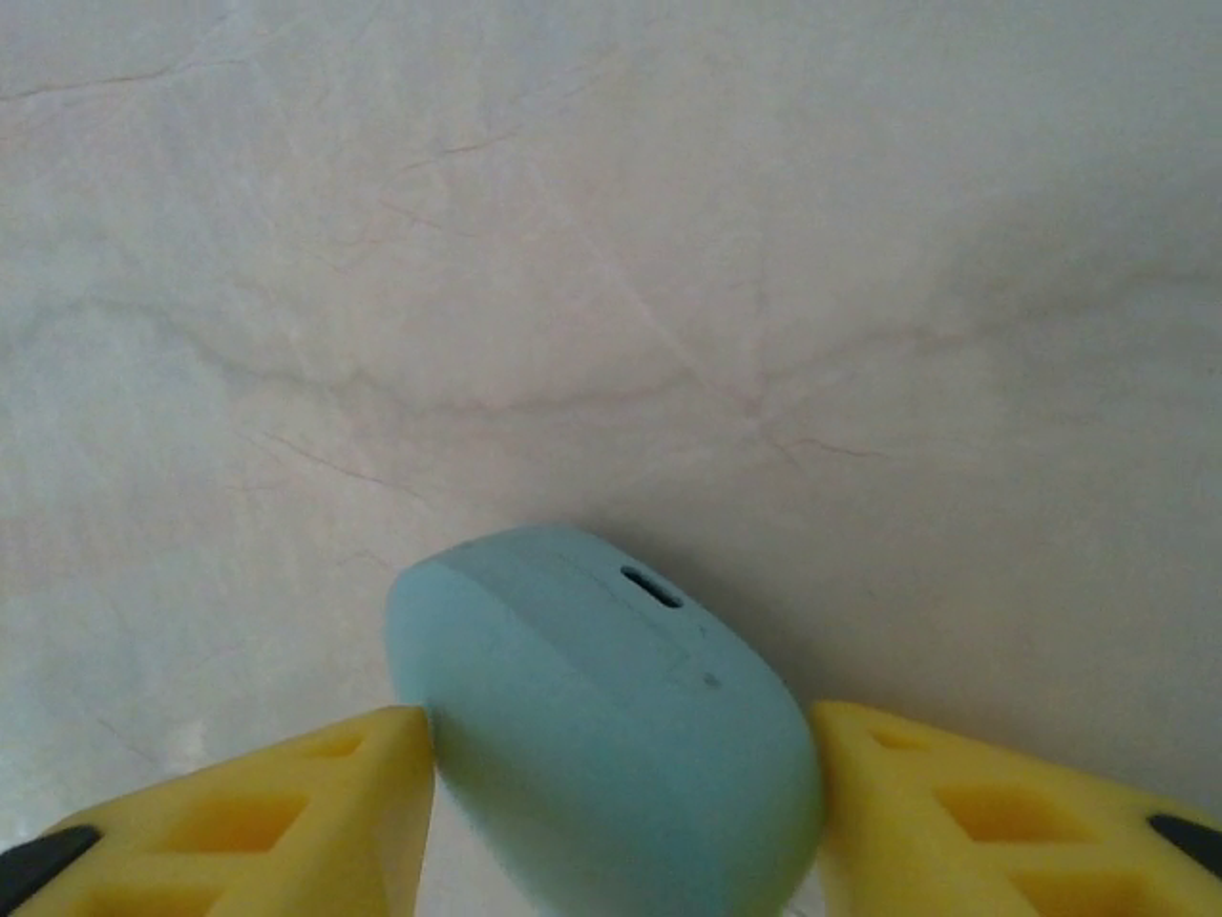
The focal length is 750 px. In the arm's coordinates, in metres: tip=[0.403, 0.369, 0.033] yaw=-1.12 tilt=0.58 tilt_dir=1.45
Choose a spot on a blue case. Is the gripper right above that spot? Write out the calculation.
Blue case: pixel (600, 728)
Spot straight below the gripper: (614, 744)
Gap right in the image ≈ 0.006 m
Gap up in the image ≈ 0.009 m
Image right, in the arm's axes = (cos(yaw), sin(yaw)) = (cos(-1.12), sin(-1.12)) = (0.436, -0.900)
Image up, in the arm's axes = (-sin(yaw), cos(yaw)) = (0.900, 0.436)
Move = gap right × image right + gap up × image up = 0.006 × (0.436, -0.900) + 0.009 × (0.900, 0.436) = (0.011, -0.001) m
Target = tip + move = (0.403, 0.369) + (0.011, -0.001) = (0.414, 0.368) m
Length of the move = √(0.011² + (-0.001)²) = 0.011 m
Lined up (within 0.02 m)? 0.011 < 0.02, so yes
